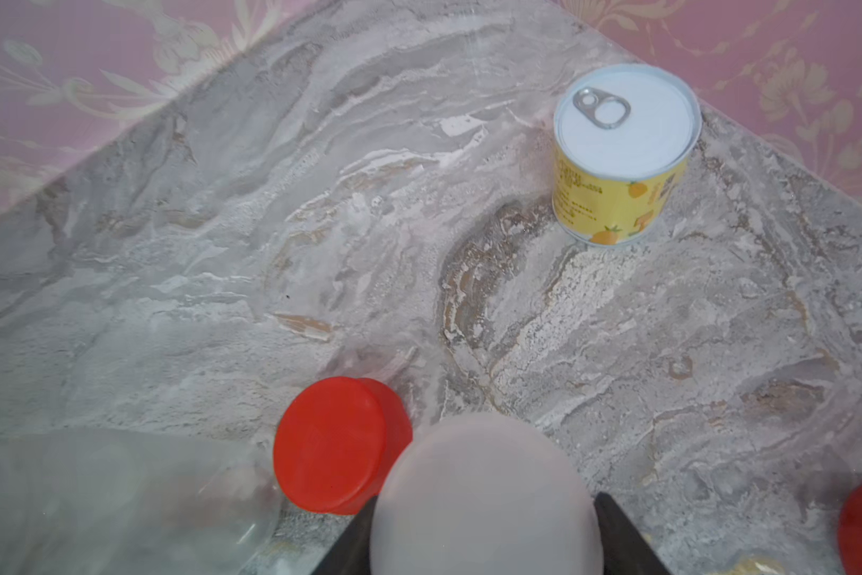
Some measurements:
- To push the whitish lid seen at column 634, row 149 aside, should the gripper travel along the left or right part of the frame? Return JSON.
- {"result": "right"}
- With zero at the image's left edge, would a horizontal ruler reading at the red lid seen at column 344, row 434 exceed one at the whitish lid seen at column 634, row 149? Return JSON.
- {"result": "no"}
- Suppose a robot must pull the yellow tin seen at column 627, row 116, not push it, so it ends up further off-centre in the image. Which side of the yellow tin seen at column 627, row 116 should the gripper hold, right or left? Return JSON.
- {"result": "right"}
